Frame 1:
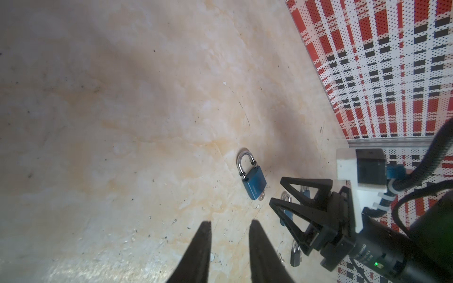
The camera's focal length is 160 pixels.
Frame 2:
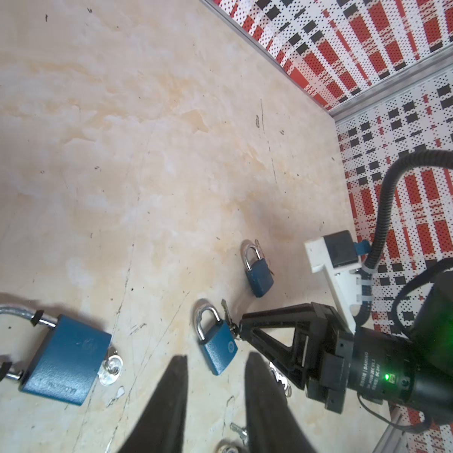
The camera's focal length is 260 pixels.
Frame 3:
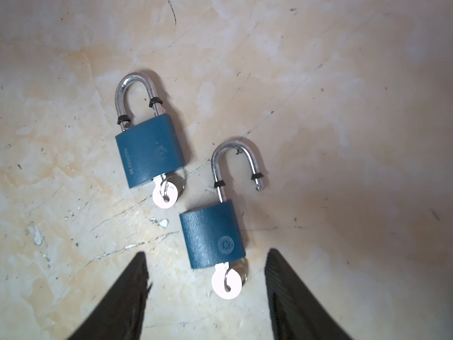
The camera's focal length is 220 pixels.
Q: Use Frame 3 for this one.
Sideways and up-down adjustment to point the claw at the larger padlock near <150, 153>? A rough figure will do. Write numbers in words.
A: Four centimetres to the left; one centimetre up.
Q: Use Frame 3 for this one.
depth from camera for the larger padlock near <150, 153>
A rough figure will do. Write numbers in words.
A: Fifteen centimetres.
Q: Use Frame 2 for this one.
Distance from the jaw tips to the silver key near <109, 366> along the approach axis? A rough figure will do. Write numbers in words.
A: Seven centimetres.
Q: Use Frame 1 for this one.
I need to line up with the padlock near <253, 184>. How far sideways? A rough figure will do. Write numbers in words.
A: Four centimetres to the right.
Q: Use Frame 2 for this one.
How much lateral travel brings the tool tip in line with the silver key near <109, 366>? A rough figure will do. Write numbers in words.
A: Eight centimetres to the left.
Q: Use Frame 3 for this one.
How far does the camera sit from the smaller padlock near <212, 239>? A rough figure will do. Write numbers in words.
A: Fourteen centimetres.
